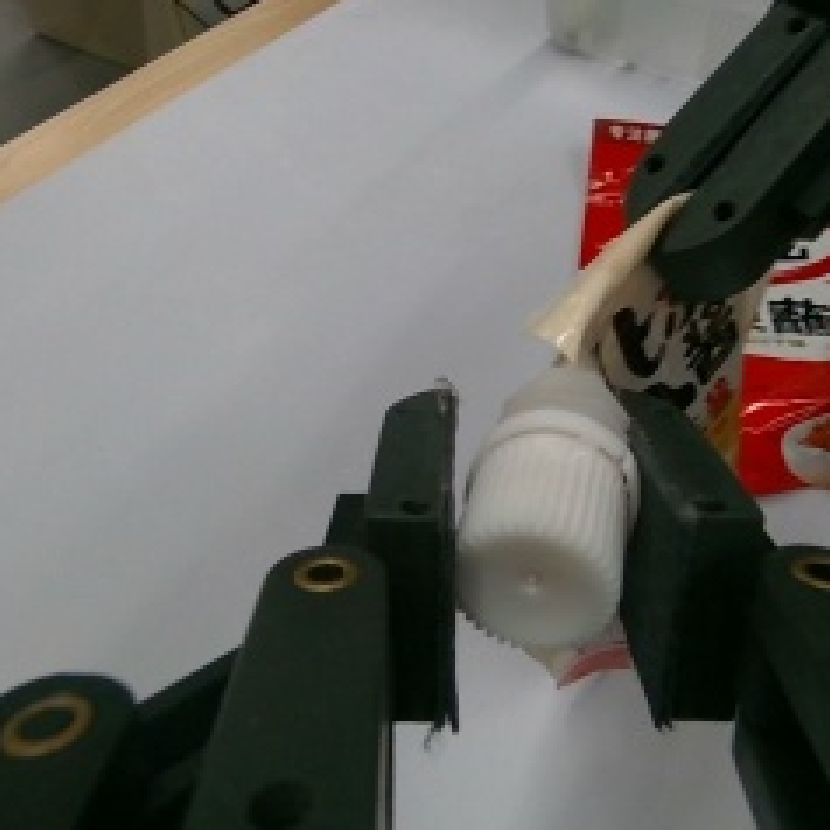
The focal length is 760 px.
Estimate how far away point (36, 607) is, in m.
0.251
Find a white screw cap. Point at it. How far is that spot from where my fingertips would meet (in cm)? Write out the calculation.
Where the fingertips would meet: at (513, 460), depth: about 11.4 cm
White screw cap: at (555, 474), depth: about 8.4 cm
Forward = object depth - fingertip depth = 8.4 - 11.4 = -3.0 cm
Right of the fingertips: about 0.2 cm
Down from the fingertips: about 0.0 cm
Distance = sqrt(forward^2 + right^2 + down^2) = sqrt((-3.0)^2 + 0.2^2 + 0.0^2) = 3.0 cm
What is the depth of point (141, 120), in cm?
44.3
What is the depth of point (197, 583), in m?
0.254
